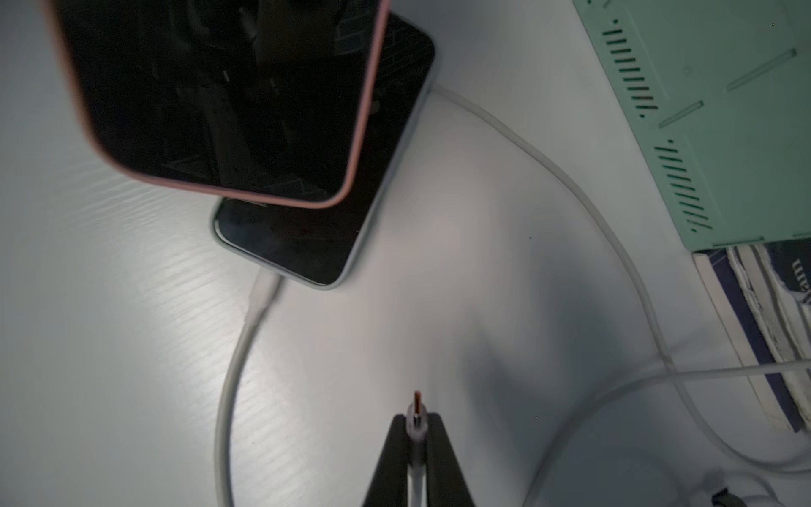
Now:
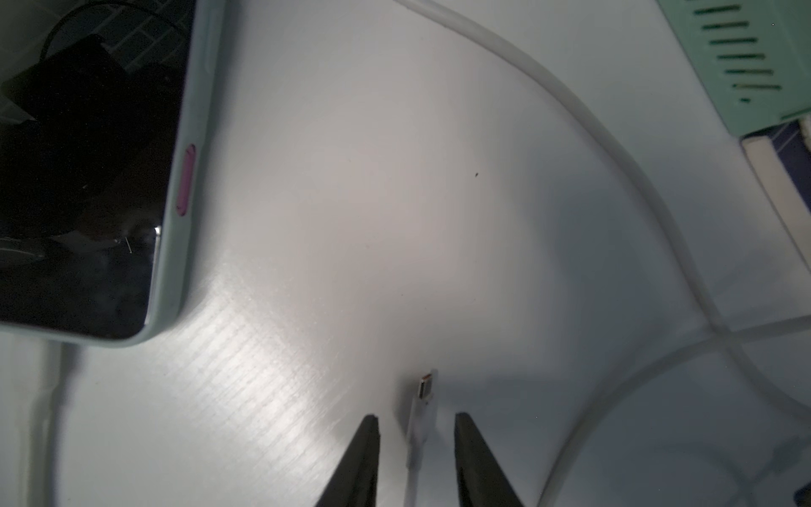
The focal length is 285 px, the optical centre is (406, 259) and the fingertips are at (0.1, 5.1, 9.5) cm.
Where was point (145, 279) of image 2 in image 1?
[342, 254]
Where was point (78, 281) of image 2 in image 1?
[306, 246]
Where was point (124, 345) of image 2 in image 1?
[319, 289]
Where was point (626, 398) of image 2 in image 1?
[602, 407]
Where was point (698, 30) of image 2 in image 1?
[668, 184]
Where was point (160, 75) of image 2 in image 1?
[378, 148]
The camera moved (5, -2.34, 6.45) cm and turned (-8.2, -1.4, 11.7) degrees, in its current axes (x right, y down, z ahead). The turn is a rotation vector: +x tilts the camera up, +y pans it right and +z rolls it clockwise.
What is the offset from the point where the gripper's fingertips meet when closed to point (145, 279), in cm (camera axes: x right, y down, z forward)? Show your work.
Match in image 1: (342, 254)
Lens distortion: small
With the camera's turn undone = (342, 254) rotated by (8.2, 1.4, -11.7) degrees = (345, 226)
Shift in x = 345 - 145 = 200 px
Pixels from centre = 345 - 406 = -61 px
Depth = (focal length × move right - pixels from centre × move ahead) / shift = (285 × 5 - (-61) × 6.45) / 200 = (1425 - (-393.45)) / 200 = 1818.45 / 200 = 9.1 cm
Right of the camera = (x - centre x) × depth / focal length = (145 - 406) × 9.1 / 285 = -8.3 cm
Down from the camera = (y - centre y) × depth / focal length = (279 - 259) × 9.1 / 285 = 0.6 cm
Offset = (right, down, depth) - fingertips = (-8.3, 0.6, 9.1) - (0.1, 5.1, 9.5) = (-8.4, -4.5, -0.4) cm
If I closed now, would that point be between the fingertips? no
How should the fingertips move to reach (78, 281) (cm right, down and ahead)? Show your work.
Match in image 1: (306, 246)
Lens distortion: small
With the camera's turn undone = (306, 246) rotated by (8.2, 1.4, -11.7) degrees = (308, 225)
Shift in x = 308 - 78 = 230 px
Pixels from centre = 308 - 406 = -98 px
Depth = (focal length × move right - pixels from centre × move ahead) / shift = (285 × 5 - (-98) × 6.45) / 230 = (1425 - (-632.1)) / 230 = 2057.1 / 230 = 8.9 cm
Right of the camera = (x - centre x) × depth / focal length = (78 - 406) × 8.9 / 285 = -10.2 cm
Down from the camera = (y - centre y) × depth / focal length = (281 - 259) × 8.9 / 285 = 0.7 cm
Offset = (right, down, depth) - fingertips = (-10.2, 0.7, 8.9) - (0.1, 5.1, 9.5) = (-10.3, -4.4, -0.6) cm
If I closed now, would that point be between the fingertips? no
